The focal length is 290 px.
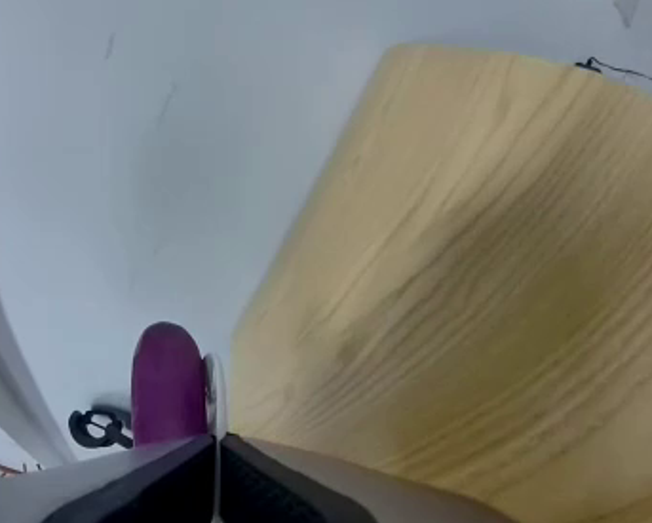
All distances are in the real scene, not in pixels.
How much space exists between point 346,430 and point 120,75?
1.471ft

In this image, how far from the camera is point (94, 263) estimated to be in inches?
16.08

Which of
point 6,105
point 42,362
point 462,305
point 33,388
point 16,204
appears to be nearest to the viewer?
point 462,305

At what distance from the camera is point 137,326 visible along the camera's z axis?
52.7 centimetres

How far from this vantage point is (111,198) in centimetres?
35.2

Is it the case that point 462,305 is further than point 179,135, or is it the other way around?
point 179,135

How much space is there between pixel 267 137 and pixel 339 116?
0.315ft

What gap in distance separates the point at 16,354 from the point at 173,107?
0.92 meters

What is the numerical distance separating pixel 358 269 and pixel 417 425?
13.7cm

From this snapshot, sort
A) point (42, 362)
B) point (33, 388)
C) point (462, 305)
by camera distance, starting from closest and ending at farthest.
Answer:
point (462, 305)
point (42, 362)
point (33, 388)

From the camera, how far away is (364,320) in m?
0.23

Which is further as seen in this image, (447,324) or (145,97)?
(145,97)

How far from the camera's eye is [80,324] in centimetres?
49.2

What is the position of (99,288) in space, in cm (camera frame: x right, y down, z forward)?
(-43.8, 4.4, 44.3)

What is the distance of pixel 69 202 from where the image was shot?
331mm

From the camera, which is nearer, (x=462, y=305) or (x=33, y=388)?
(x=462, y=305)

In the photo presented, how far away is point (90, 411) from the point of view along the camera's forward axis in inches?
28.67

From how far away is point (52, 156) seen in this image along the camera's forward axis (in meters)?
0.28

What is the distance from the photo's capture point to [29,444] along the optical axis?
748 mm

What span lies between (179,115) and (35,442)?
184.0 centimetres

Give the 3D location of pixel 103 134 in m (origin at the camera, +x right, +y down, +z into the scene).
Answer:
(-0.282, -0.187, 0.296)

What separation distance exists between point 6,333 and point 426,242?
3.256ft

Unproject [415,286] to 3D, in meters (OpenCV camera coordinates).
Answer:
(0.060, 0.016, 0.200)
